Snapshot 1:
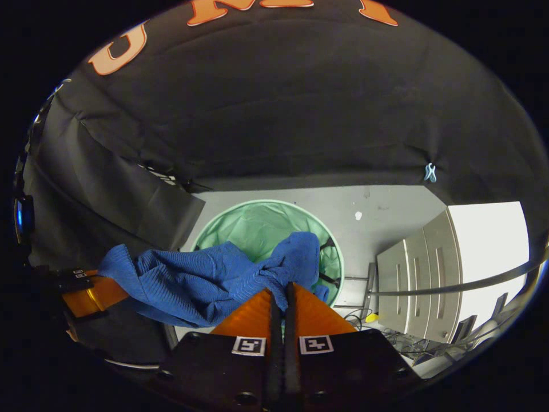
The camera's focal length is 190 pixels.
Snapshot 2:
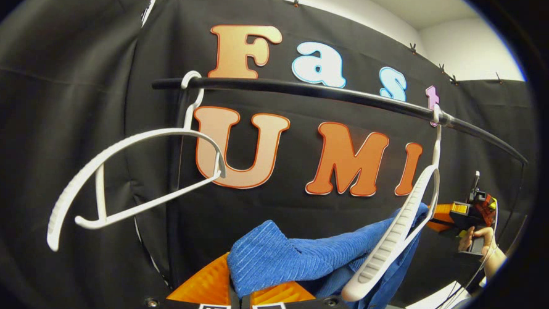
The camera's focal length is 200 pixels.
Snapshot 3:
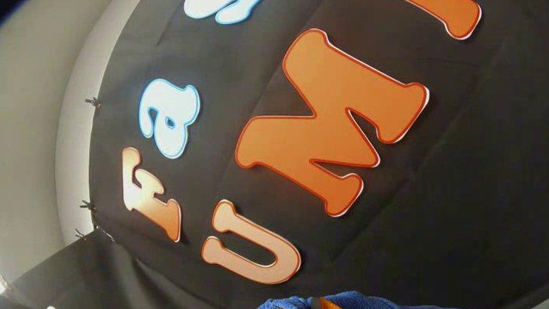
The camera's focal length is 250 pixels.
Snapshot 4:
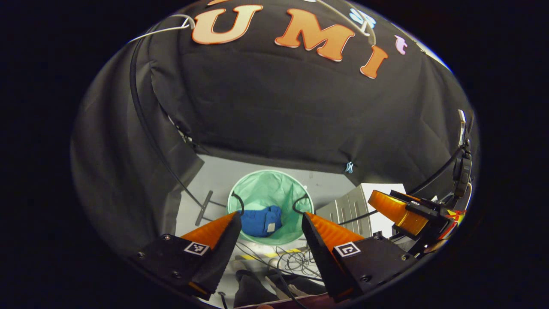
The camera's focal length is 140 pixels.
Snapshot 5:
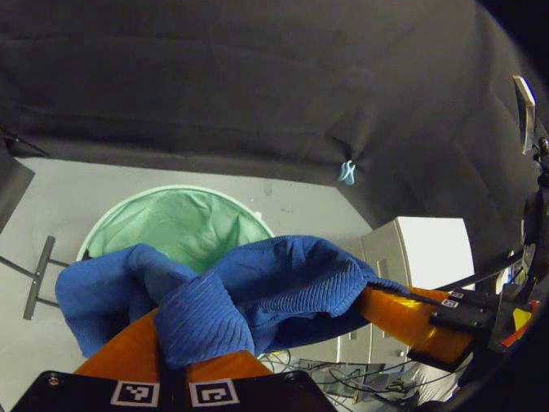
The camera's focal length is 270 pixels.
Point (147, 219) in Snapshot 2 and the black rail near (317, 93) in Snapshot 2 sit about 81.9 centimetres from each other.
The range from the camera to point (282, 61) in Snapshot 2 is 67.3 centimetres.
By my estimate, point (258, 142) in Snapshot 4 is 95.2 centimetres from the camera.
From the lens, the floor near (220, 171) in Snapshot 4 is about 104.6 centimetres away.
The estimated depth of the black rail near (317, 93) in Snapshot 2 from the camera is 22.2 centimetres.
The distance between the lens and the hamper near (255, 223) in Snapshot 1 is 60.3 centimetres.
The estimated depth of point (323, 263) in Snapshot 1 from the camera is 45.1 centimetres.
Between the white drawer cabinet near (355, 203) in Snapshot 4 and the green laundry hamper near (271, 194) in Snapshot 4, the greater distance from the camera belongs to the green laundry hamper.
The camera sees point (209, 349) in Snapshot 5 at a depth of 9.3 centimetres.
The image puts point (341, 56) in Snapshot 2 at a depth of 72.2 centimetres.
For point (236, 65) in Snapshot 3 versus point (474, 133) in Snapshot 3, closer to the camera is point (474, 133) in Snapshot 3.
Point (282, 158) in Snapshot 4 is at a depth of 113.0 centimetres.
